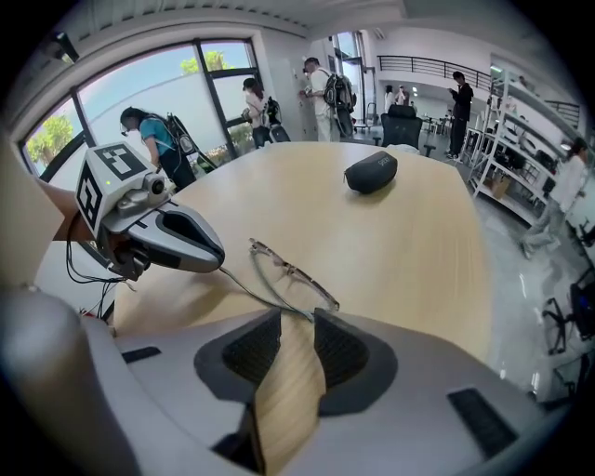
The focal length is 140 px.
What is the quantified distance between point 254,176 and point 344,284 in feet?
1.432

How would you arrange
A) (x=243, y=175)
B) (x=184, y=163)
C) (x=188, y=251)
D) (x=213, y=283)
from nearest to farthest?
1. (x=188, y=251)
2. (x=213, y=283)
3. (x=243, y=175)
4. (x=184, y=163)

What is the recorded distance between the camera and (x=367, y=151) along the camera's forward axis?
1.495ft

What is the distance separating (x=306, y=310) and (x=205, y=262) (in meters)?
0.122

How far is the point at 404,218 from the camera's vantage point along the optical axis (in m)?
0.198

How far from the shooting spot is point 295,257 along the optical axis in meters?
0.189

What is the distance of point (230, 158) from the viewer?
2017mm

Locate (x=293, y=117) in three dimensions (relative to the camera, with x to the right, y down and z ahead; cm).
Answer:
(-5.2, -194.4, 182.3)

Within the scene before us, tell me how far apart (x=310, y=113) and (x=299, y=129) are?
32.4cm

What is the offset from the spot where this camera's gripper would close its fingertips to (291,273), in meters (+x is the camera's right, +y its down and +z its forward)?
(0.001, -0.012, 0.064)

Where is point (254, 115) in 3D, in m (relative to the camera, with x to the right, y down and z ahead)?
(-0.552, -1.625, 1.448)

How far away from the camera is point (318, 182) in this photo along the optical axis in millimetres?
321

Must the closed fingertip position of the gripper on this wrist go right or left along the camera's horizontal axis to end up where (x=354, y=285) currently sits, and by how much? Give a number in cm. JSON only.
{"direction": "right", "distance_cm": 7.1}

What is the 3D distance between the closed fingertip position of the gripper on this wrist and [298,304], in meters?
0.041

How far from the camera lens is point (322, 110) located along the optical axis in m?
1.420

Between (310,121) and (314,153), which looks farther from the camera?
(310,121)

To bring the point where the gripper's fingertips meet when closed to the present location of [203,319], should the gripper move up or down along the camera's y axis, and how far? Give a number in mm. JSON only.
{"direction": "down", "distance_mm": 48}

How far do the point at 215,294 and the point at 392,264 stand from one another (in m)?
0.234

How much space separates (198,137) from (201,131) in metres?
0.092

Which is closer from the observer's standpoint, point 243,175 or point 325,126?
point 243,175

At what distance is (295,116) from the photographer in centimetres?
180.2

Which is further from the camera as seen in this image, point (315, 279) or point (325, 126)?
point (325, 126)

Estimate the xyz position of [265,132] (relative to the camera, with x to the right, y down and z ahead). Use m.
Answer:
(-0.417, -1.443, 1.599)

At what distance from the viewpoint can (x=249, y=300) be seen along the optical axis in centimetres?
15.7

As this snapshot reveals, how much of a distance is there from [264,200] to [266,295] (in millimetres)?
221

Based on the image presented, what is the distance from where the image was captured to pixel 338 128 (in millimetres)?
1629

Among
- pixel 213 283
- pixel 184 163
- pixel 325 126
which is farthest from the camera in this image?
pixel 325 126
